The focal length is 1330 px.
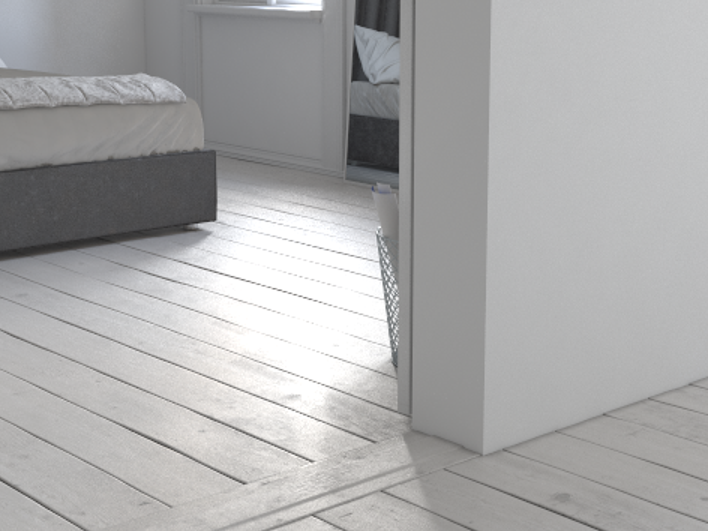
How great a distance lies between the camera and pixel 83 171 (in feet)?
16.1

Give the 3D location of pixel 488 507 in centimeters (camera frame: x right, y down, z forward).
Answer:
(26, 47, 259)

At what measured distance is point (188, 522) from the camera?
8.32 feet

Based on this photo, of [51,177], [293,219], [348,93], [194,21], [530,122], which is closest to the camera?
[530,122]

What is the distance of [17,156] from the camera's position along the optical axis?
185 inches

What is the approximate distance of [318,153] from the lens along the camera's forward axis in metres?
6.81

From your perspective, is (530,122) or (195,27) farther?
(195,27)

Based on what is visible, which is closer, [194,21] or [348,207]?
[348,207]

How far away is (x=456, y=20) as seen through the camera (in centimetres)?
274

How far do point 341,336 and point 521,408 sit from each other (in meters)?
0.96

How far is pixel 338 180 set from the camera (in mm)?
6548

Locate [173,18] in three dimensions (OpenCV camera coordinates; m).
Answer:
(-1.03, -1.41, 7.64)

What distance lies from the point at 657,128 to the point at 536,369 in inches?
25.8

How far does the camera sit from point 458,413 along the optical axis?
9.55 feet

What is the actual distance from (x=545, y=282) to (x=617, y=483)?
47 centimetres

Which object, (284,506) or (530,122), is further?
(530,122)

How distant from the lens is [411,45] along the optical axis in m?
2.87

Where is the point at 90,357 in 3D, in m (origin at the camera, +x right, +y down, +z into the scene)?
(-0.70, 0.24, 3.61)

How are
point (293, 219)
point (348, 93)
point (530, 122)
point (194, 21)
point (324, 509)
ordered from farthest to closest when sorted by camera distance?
point (194, 21), point (348, 93), point (293, 219), point (530, 122), point (324, 509)

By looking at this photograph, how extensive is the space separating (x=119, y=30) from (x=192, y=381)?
4.77 metres

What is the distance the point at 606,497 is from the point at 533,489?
0.49 feet

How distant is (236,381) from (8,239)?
1685mm

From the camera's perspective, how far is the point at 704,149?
3228mm
